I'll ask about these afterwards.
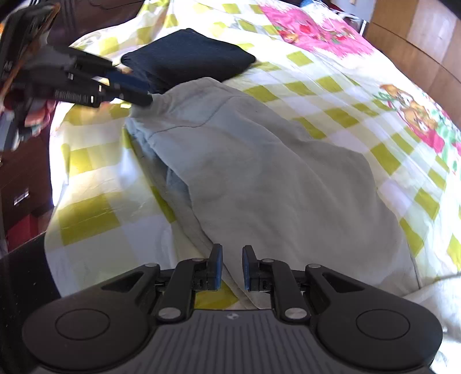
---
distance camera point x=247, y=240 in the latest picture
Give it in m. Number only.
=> 0.184
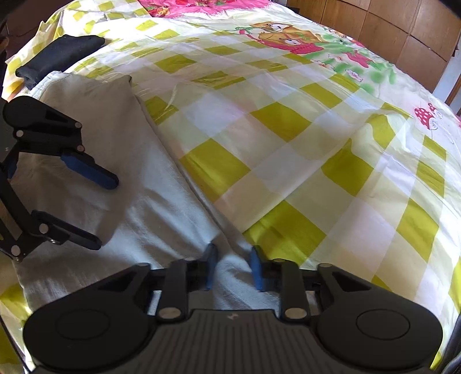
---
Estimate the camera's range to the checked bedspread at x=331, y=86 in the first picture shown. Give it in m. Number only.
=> 0.404
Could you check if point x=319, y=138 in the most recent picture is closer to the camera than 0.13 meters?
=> no
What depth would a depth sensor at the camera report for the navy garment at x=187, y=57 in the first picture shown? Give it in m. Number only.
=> 0.334
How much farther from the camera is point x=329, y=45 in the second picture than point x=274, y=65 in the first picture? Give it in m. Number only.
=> 0.069
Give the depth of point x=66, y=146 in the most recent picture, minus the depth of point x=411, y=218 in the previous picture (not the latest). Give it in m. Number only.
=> -0.070
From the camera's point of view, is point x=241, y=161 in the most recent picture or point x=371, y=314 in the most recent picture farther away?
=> point x=241, y=161 in the most recent picture
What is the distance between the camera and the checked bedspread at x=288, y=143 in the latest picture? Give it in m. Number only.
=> 0.207
